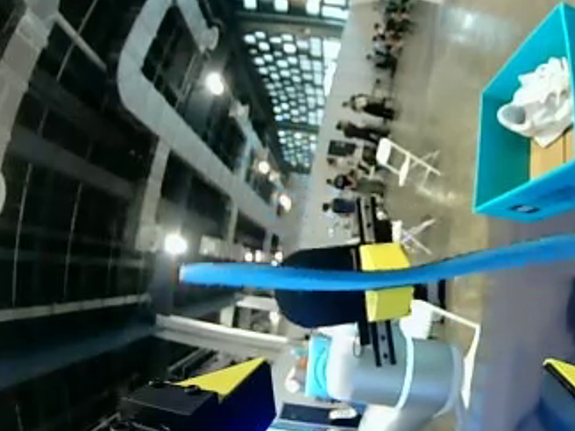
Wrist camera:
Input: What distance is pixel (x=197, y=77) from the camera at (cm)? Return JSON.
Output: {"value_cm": 723.7}
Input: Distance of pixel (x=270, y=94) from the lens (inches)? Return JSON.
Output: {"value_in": 322.3}
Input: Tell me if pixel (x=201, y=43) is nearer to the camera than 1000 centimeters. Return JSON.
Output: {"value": true}
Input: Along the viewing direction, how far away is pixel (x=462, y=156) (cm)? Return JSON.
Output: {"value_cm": 348.6}
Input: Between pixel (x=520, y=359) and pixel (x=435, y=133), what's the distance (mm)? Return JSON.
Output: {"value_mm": 4502}
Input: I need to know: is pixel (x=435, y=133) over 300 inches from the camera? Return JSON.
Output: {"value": false}
